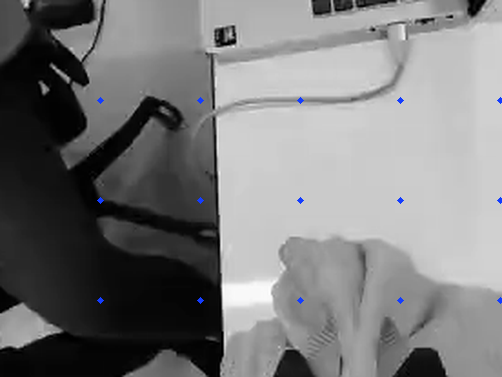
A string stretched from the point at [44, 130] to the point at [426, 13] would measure 58 centimetres.
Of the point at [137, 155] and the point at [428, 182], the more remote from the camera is the point at [137, 155].
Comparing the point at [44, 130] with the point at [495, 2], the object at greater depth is the point at [44, 130].
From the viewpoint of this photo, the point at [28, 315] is 129 centimetres away.
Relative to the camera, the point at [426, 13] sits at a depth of 36 centimetres.
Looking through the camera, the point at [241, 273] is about 34 centimetres away.
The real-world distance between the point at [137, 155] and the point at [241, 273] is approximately 109 centimetres.
